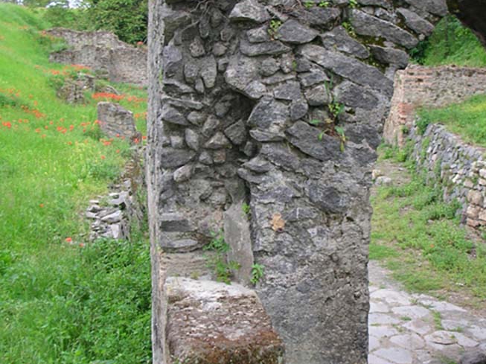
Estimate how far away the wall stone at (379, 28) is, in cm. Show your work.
Edge pixels: (348, 18), (416, 45)
Real span ≈ 31.7 cm
Apparent span = √((416 - 348)² + (45 - 18)²) = 73 px
Focal length ≈ 770 px
Distance = focal length × real span / apparent span = 770 × 31.7 / 73 = 334.4 cm
